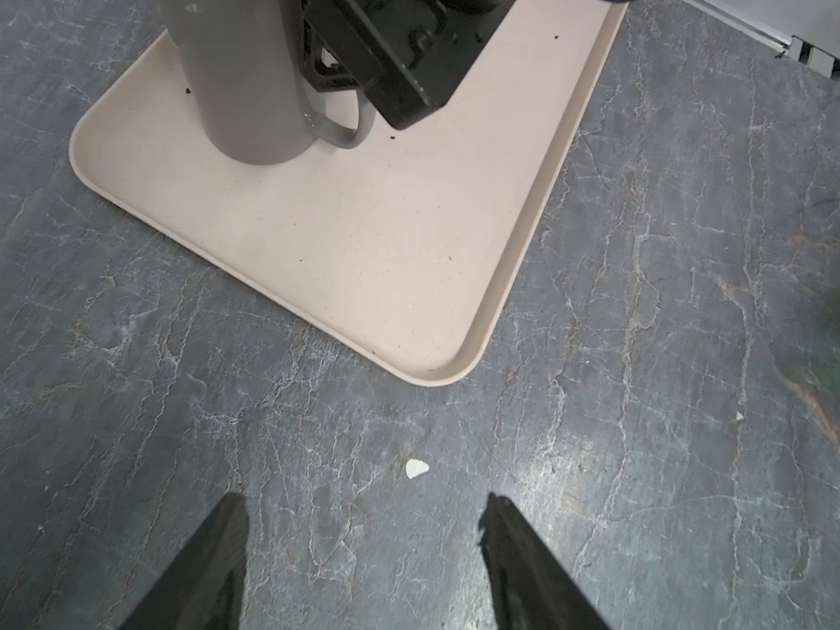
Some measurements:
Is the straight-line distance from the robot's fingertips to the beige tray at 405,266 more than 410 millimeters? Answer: no
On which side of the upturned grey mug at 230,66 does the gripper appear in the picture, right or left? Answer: right
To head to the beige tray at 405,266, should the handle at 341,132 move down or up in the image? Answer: down
